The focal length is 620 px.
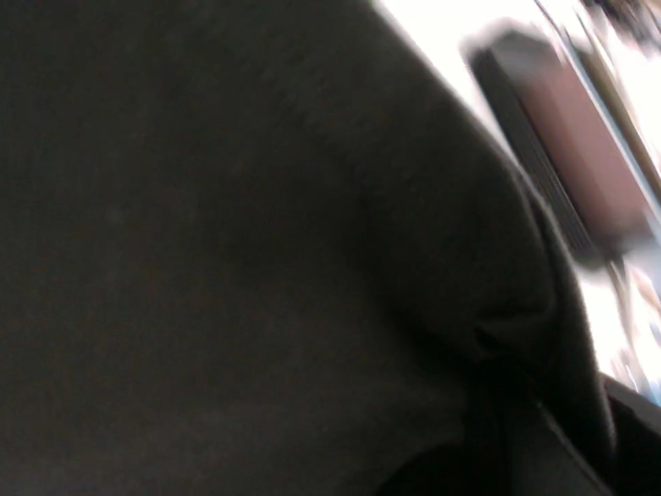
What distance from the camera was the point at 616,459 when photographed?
0.305 ft

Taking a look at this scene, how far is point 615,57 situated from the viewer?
0.880 metres

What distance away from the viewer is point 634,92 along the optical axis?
2.842ft

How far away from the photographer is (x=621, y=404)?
0.099 metres

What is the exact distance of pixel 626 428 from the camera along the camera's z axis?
0.095 meters

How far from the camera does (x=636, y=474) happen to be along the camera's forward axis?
0.089m
